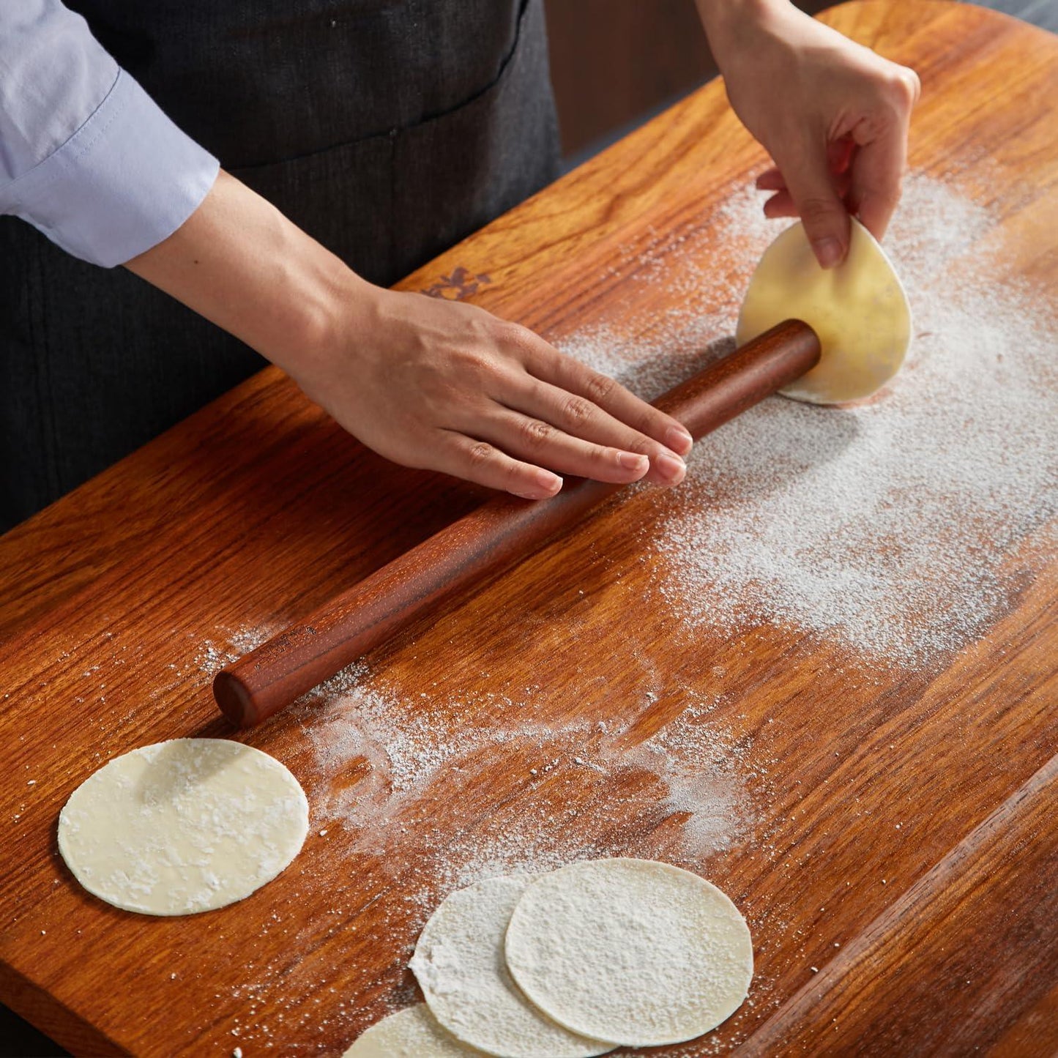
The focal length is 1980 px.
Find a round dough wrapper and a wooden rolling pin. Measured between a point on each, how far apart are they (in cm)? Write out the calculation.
Round dough wrapper: pixel (183, 825), depth ≈ 66.1 cm
Wooden rolling pin: pixel (484, 539), depth ≈ 72.6 cm
Difference in the image plane ≈ 13.7 cm
Depth difference = 72.6 − 66.1 = 6.5 cm
Total distance = √(difference in the image plane² + depth difference²) = √(13.7² + 6.5²) = 15.2 cm
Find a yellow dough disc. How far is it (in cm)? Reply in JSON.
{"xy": [832, 313], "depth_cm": 81.2}
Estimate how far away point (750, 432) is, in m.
0.81
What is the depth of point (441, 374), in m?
0.76
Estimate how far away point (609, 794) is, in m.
0.67
